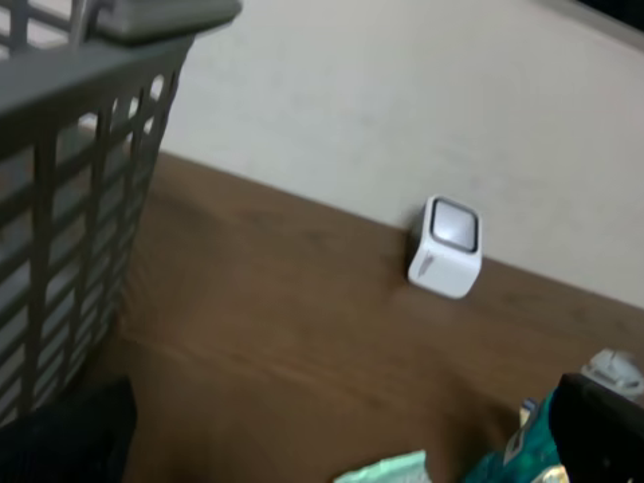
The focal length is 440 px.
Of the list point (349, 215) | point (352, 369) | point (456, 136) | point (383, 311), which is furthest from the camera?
point (349, 215)

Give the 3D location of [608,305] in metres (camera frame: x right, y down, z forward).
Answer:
(0.493, 0.110, 0.724)

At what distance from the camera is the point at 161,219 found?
507 millimetres

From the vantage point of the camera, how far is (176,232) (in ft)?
1.634

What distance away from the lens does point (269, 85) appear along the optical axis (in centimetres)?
58.4

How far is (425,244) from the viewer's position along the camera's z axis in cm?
55.1

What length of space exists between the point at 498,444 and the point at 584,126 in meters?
0.448

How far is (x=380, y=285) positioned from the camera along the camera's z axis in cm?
54.9

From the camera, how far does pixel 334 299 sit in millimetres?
497

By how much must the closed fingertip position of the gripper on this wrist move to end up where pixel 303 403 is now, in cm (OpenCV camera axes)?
(-1.8, 10.5, 27.8)

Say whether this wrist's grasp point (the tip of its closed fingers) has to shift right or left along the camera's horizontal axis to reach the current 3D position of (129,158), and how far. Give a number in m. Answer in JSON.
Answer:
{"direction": "left", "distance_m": 0.097}

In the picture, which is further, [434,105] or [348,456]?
[434,105]

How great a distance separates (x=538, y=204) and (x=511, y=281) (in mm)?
126

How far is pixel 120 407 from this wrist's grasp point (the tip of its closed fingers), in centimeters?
4.7

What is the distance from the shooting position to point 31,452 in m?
0.068

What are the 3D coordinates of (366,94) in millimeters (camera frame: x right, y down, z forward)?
(61, -198, 584)

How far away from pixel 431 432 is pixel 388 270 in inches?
9.25

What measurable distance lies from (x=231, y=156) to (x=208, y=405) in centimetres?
39.2

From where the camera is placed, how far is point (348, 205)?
0.673 m

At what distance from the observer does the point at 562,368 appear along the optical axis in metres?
0.536

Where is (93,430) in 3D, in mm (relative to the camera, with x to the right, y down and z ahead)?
(-44, 36, 84)

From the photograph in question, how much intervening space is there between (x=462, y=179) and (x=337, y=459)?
17.57 inches

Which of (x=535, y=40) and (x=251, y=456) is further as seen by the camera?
(x=535, y=40)

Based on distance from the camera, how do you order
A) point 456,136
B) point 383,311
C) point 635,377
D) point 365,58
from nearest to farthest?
point 635,377, point 383,311, point 365,58, point 456,136

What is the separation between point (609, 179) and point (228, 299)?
577 mm

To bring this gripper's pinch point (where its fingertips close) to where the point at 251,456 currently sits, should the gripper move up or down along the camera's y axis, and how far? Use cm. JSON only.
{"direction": "down", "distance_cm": 12.5}
